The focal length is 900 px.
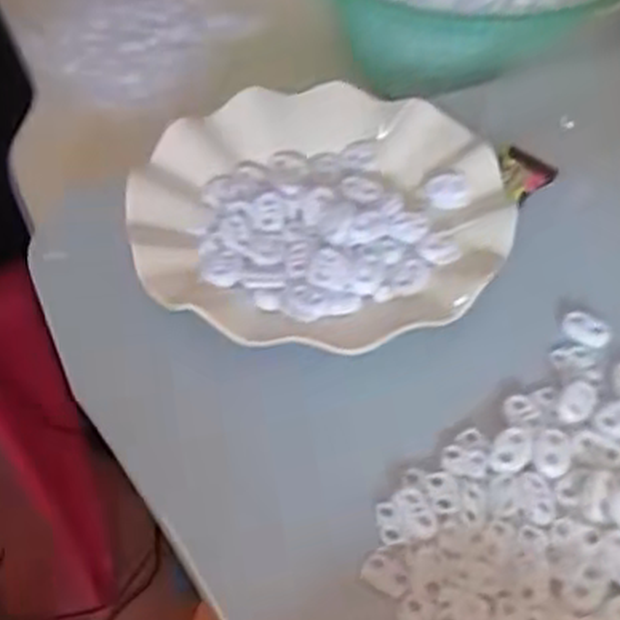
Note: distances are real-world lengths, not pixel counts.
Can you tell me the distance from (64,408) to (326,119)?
23.33 inches

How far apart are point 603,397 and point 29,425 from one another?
739 millimetres

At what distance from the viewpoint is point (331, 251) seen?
1.366 feet

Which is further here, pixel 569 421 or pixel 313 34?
pixel 313 34

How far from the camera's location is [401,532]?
340 mm

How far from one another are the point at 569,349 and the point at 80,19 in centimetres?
57.6

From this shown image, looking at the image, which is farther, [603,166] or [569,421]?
[603,166]

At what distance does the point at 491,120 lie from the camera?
1.817 ft

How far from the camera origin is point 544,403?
384 millimetres

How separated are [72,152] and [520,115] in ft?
1.318

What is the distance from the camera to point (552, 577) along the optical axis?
324 millimetres

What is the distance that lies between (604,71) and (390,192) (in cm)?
18.0

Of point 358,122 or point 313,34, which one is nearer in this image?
point 358,122

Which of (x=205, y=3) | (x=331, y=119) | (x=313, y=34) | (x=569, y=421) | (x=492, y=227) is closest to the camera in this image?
(x=569, y=421)

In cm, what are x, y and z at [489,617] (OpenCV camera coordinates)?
(6.4, 11.0, 31.6)

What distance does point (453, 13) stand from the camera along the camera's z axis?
1.964 ft

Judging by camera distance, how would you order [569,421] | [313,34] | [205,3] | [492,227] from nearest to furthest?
1. [569,421]
2. [492,227]
3. [313,34]
4. [205,3]

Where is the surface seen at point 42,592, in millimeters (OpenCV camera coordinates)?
(-379, 400, 1263)

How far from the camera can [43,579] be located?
1.255 meters

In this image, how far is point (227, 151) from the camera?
0.483 meters

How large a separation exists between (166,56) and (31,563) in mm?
846

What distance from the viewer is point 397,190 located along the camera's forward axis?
463 mm

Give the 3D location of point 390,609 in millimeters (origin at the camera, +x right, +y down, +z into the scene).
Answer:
(29, 108, 319)
